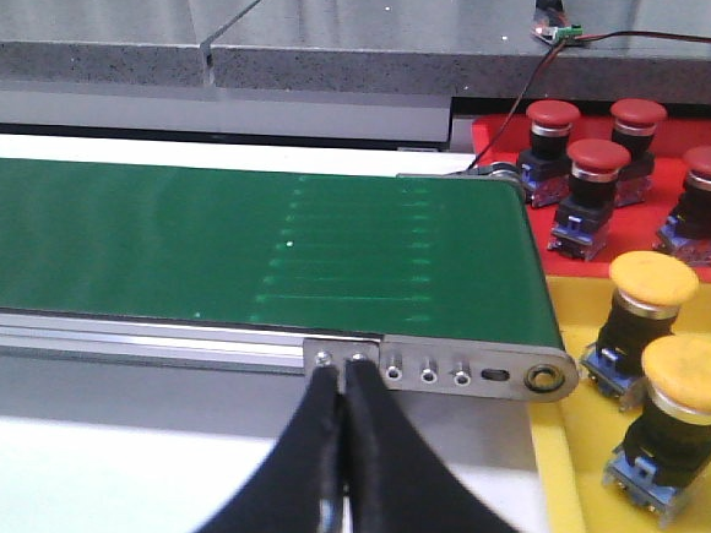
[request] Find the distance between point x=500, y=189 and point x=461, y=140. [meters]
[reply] about 0.220 meters
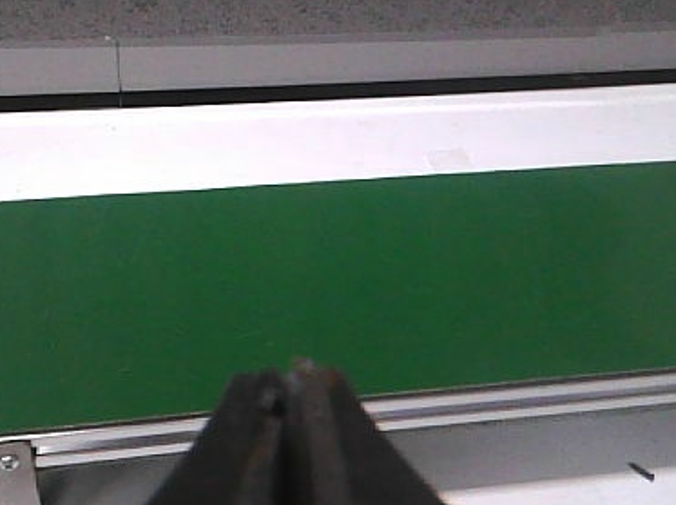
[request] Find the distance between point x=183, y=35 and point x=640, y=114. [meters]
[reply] about 0.352 meters
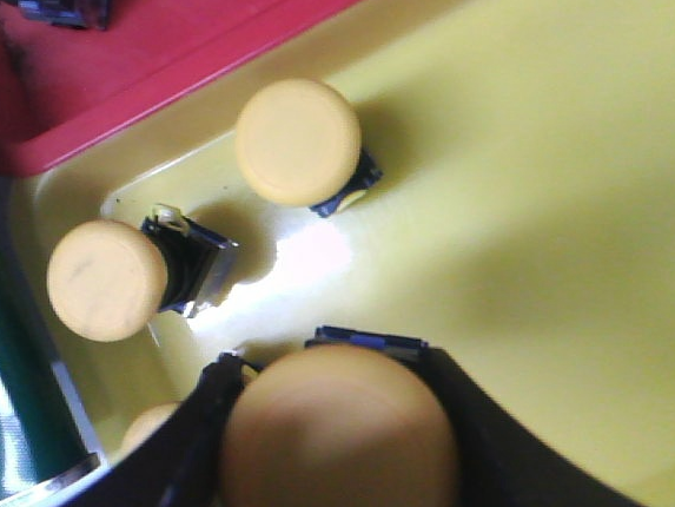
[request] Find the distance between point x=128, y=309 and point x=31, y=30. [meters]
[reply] about 0.163 meters
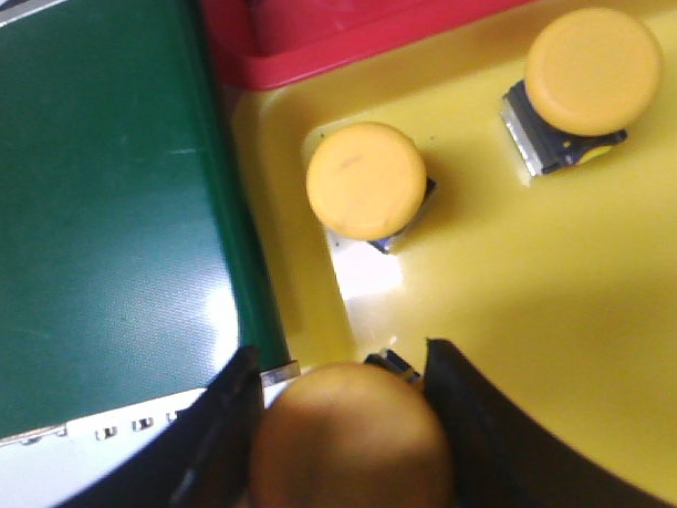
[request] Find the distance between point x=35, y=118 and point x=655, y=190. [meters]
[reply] about 0.247 meters
